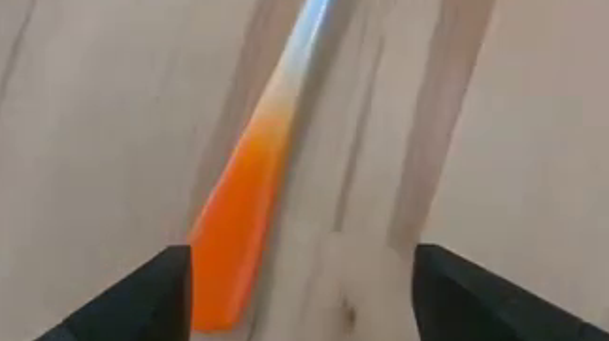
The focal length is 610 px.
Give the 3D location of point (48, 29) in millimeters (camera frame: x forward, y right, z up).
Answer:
(132, -57, 32)

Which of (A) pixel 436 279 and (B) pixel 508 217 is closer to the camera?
(A) pixel 436 279

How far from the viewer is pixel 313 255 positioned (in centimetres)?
12.9

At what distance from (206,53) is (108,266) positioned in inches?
2.00

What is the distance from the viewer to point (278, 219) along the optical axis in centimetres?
13.0

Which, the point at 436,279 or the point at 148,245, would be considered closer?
the point at 436,279

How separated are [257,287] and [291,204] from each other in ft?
0.062

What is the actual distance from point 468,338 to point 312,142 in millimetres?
58

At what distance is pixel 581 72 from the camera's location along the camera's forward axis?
13.7 cm

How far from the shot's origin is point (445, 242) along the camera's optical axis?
13.1cm

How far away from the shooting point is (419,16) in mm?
137

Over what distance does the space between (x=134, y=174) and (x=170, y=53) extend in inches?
1.09

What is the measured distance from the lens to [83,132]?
130 millimetres

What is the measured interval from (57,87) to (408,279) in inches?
3.40

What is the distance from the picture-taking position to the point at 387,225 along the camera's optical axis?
0.131m

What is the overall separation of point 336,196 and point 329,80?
2.6 centimetres

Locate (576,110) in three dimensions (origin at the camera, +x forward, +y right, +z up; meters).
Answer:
(0.136, 0.058, 0.013)

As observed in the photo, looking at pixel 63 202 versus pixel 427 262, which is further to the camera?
pixel 63 202

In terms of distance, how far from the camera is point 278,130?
0.130m

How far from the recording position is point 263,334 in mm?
127

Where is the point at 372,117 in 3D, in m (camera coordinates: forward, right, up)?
(0.134, 0.014, 0.011)
